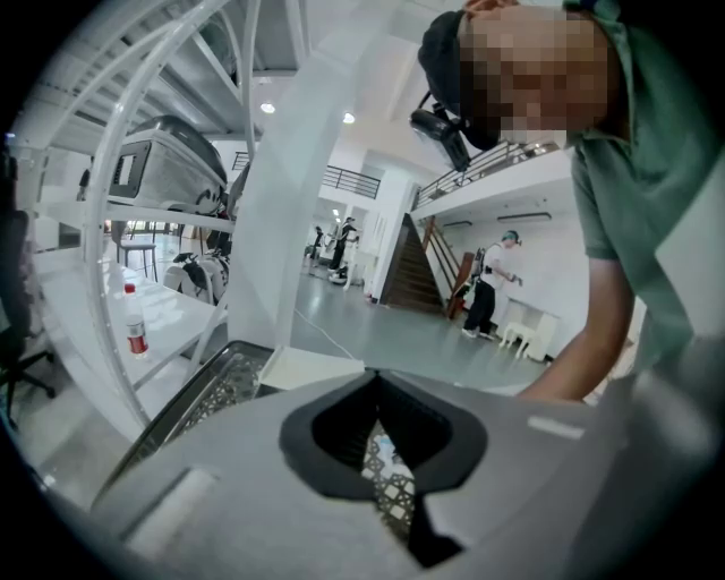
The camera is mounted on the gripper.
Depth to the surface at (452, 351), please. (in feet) 5.8 feet
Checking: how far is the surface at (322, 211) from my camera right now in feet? 17.7 feet
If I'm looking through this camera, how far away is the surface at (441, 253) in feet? 13.3 feet
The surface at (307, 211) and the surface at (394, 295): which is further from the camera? the surface at (394, 295)
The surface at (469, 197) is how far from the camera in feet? 9.9 feet
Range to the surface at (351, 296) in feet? 9.0 feet
